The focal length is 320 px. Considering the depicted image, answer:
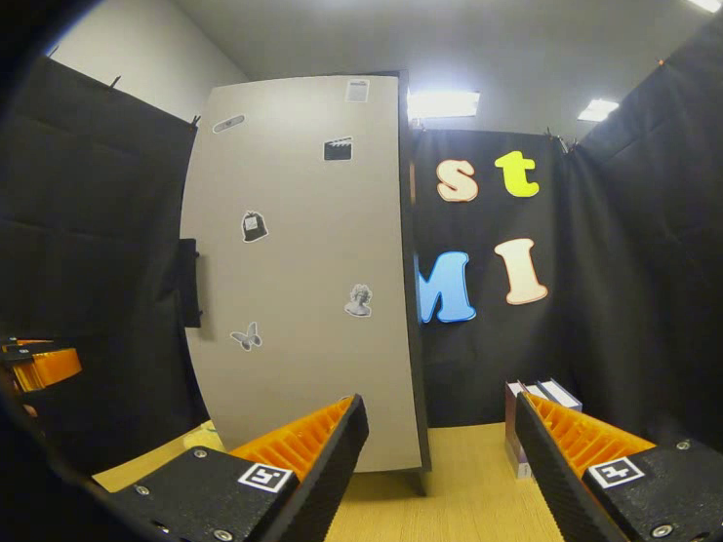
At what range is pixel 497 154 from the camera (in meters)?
1.091

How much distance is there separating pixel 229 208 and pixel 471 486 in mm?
715

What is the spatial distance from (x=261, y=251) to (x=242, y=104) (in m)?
0.288

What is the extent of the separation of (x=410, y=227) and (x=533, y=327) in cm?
77.6

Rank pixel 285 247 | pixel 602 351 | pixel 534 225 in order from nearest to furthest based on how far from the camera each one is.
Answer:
pixel 285 247 → pixel 602 351 → pixel 534 225

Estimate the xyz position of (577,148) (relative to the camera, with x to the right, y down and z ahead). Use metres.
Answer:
(0.853, -0.580, 0.955)

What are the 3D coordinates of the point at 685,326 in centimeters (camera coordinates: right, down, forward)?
(77.5, 17.6, 44.1)

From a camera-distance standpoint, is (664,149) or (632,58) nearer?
(664,149)

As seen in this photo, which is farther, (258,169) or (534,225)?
(534,225)

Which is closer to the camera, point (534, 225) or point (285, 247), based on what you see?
point (285, 247)

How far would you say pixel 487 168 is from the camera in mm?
1081

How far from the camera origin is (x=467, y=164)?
1094mm

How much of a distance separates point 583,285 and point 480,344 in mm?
430

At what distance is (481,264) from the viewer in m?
1.002

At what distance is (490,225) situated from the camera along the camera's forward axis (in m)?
1.027

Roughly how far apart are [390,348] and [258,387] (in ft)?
0.696

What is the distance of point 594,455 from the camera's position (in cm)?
6.5

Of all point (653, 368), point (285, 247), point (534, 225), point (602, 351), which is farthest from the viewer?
point (534, 225)

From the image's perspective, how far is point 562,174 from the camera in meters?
1.022

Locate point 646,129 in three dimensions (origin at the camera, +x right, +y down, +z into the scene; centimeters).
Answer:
(77.4, -46.8, 51.2)

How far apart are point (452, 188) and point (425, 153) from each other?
0.668 ft

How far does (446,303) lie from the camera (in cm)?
99.3

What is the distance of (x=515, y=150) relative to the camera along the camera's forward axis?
3.564 feet
